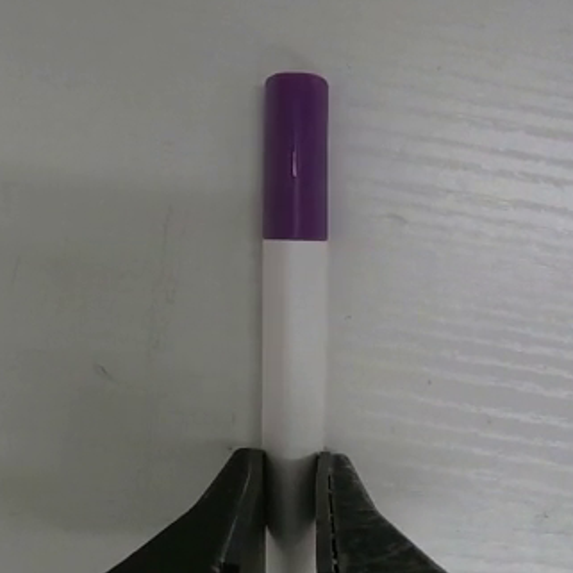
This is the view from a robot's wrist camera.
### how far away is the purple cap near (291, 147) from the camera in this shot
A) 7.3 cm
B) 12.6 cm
B) 12.6 cm

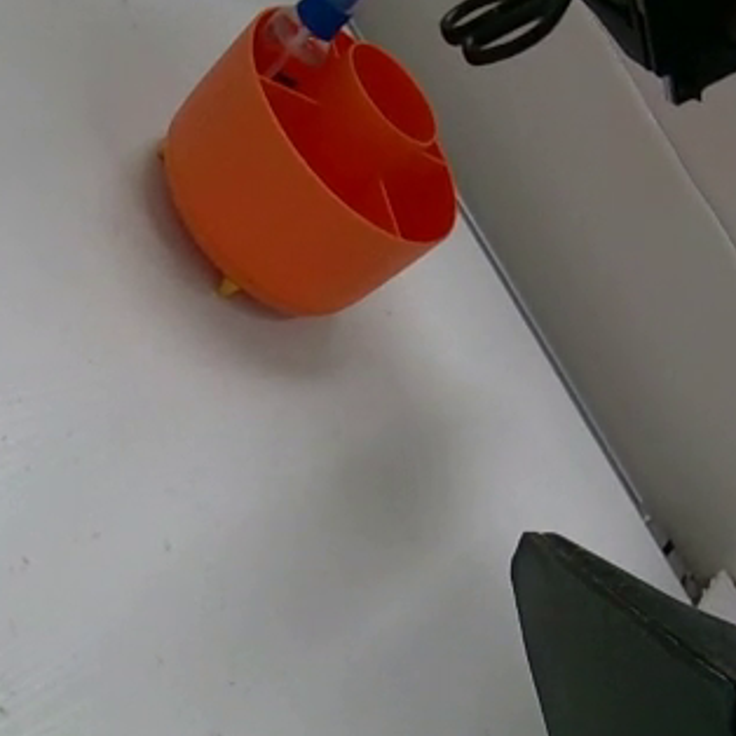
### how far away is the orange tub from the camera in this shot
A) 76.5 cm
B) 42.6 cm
B) 42.6 cm

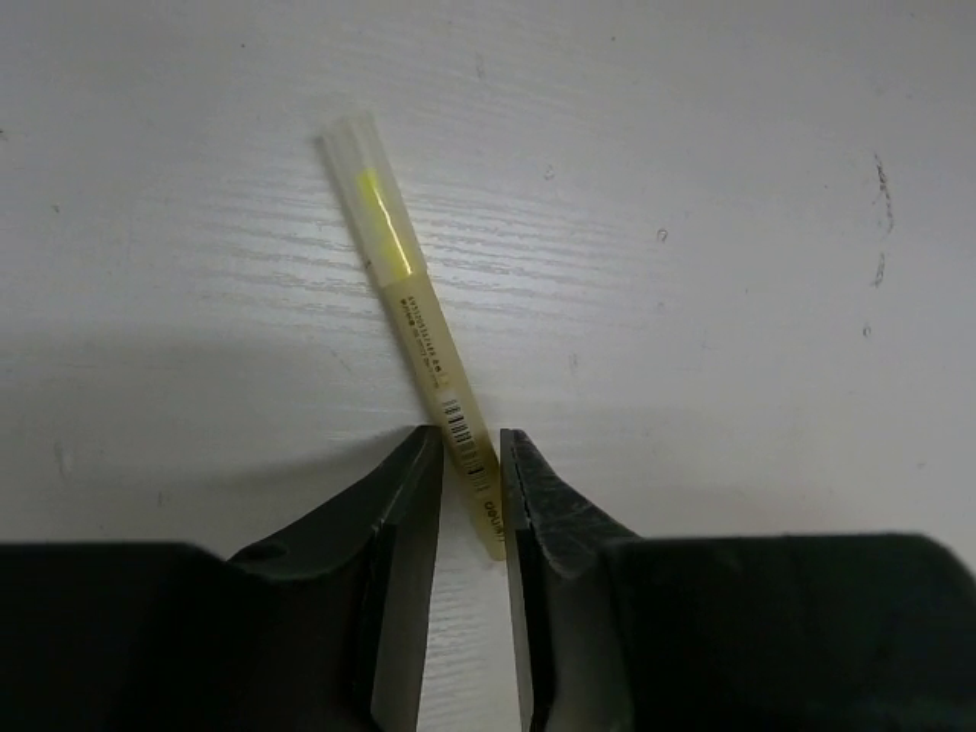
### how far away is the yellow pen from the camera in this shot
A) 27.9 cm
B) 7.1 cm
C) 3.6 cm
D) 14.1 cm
D) 14.1 cm

